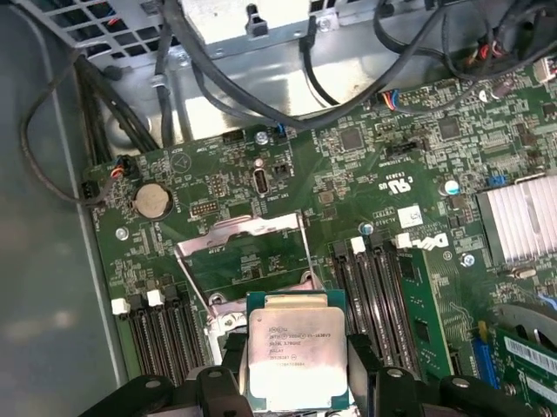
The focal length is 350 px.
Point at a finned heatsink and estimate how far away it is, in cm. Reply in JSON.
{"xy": [518, 221], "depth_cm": 19.2}
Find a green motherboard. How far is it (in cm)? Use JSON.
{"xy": [348, 175], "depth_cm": 20.5}
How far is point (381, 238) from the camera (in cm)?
18.7
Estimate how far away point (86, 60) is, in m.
0.21
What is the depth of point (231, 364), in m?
0.12
